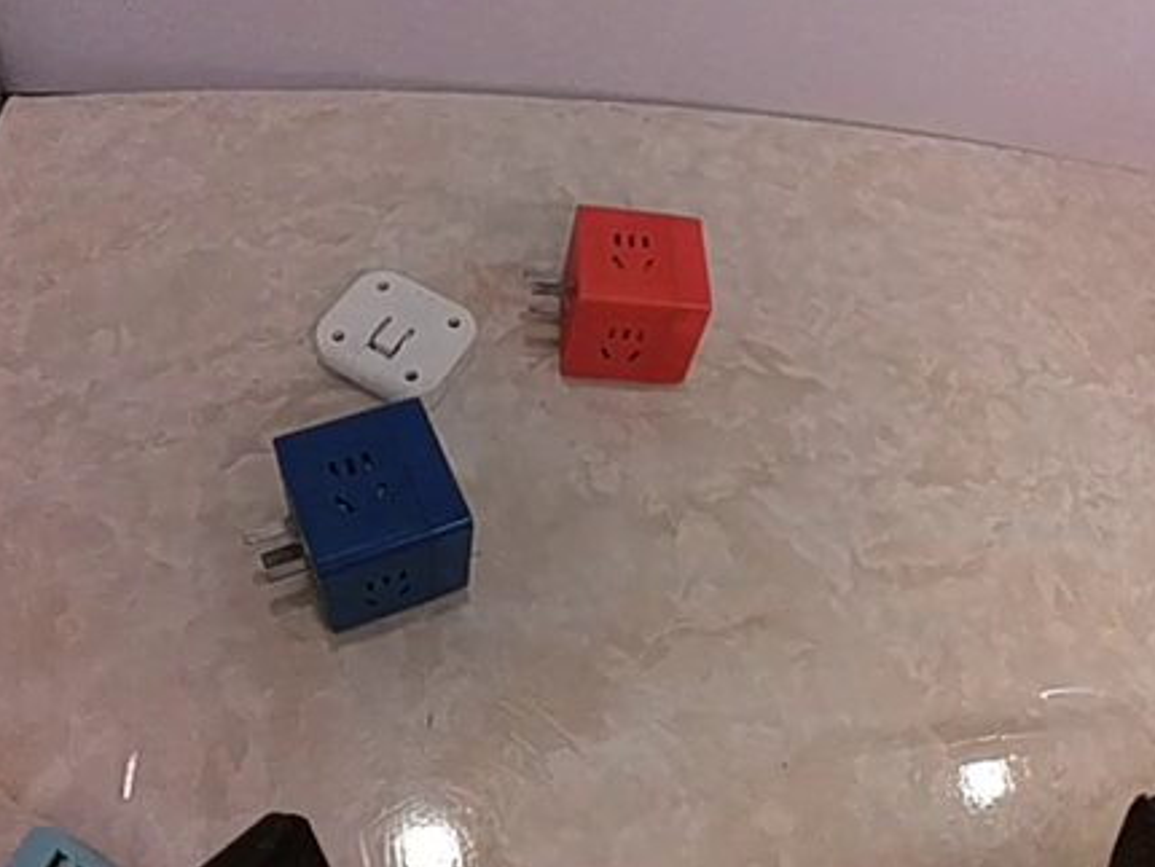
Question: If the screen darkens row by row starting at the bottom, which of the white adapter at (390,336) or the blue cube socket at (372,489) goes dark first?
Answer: the blue cube socket

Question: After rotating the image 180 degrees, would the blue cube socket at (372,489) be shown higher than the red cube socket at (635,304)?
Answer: yes

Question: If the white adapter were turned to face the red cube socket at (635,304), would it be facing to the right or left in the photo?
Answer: right

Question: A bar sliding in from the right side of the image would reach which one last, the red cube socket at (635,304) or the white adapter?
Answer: the white adapter

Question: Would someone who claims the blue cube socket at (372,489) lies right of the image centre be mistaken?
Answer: yes

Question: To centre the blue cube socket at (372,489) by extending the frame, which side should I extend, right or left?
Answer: left

